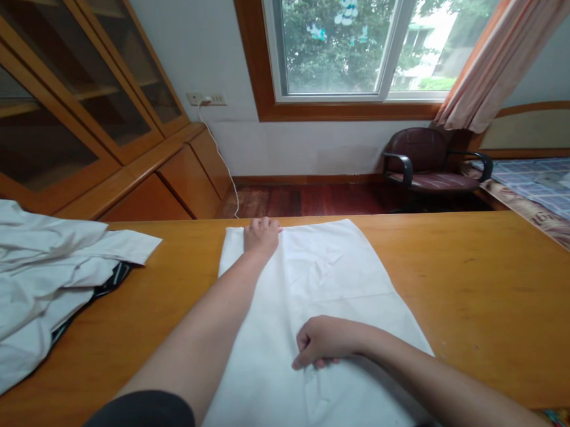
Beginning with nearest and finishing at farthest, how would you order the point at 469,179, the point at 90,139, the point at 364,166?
the point at 90,139 < the point at 469,179 < the point at 364,166

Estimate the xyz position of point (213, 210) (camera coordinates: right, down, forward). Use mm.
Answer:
(-502, -27, 1546)

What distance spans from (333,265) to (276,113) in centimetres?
146.6

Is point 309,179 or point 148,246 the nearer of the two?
point 148,246

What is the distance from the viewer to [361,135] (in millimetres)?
1512

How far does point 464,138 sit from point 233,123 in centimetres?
170.3

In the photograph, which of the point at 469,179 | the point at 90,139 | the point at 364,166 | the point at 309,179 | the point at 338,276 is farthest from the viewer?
the point at 309,179

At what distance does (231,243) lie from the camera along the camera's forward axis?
1.751 ft

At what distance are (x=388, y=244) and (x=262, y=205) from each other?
1.316 metres

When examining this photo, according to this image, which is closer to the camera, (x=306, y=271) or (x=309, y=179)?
(x=306, y=271)

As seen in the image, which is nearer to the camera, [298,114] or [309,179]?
[298,114]

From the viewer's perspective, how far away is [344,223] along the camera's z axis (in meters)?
0.566

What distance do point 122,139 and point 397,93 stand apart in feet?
6.357

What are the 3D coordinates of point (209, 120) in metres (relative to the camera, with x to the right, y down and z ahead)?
(-0.521, -0.869, 1.492)

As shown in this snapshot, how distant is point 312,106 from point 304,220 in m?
1.280

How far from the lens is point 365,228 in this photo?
0.584 m

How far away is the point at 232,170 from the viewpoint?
180.5 centimetres

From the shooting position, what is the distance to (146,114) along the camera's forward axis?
3.590ft

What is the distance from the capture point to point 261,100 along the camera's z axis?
136.2cm

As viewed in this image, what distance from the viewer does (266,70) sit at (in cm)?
121.6

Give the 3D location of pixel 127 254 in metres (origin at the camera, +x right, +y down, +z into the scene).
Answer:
(-0.348, 0.122, 0.508)

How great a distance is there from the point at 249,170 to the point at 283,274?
5.011 feet

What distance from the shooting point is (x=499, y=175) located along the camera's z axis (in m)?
1.212
